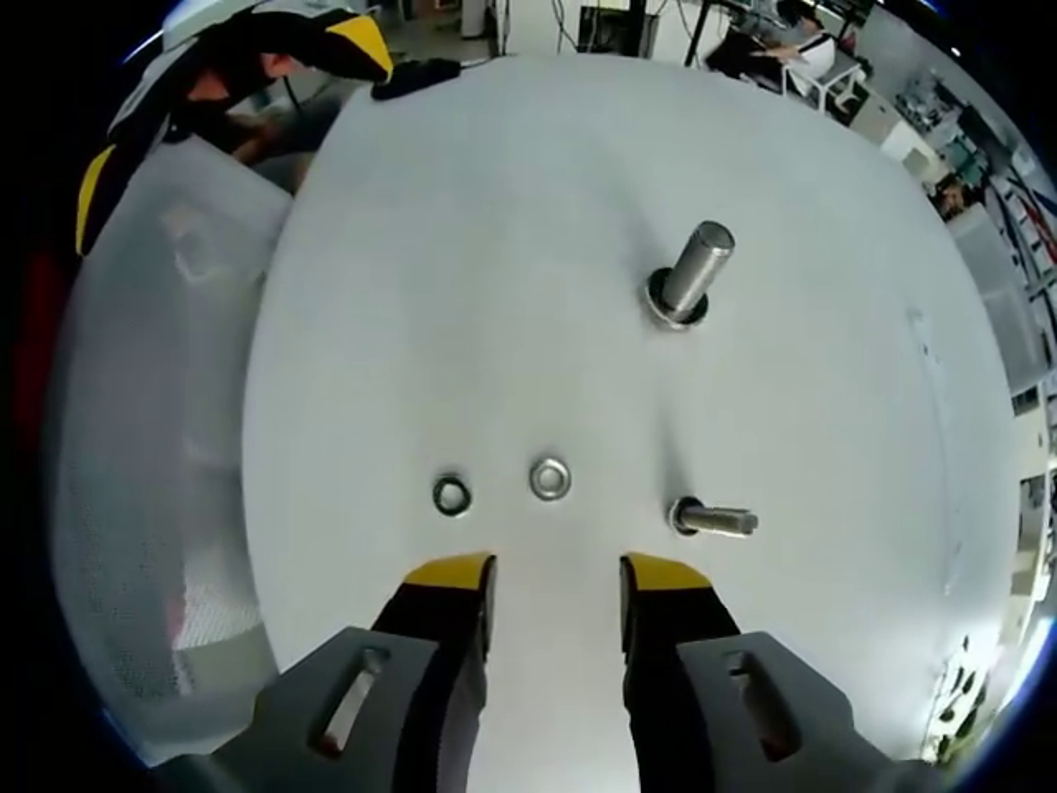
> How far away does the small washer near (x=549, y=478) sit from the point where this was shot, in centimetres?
~15.8 cm
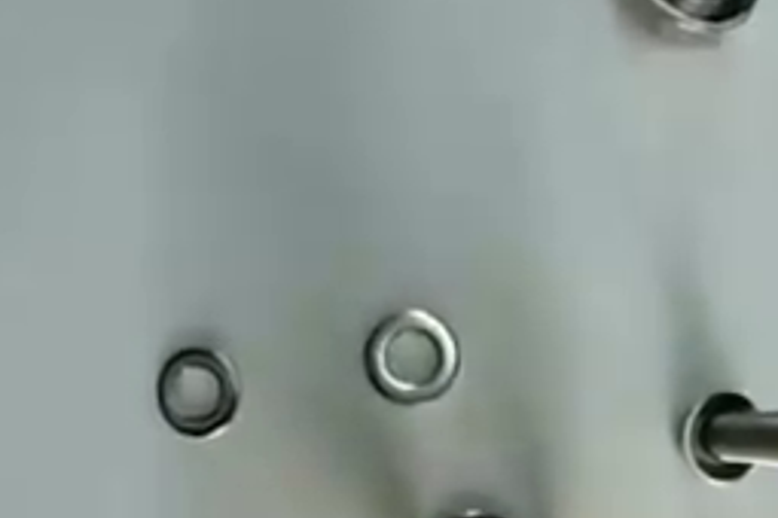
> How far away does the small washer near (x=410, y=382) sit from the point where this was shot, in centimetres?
~12.8 cm
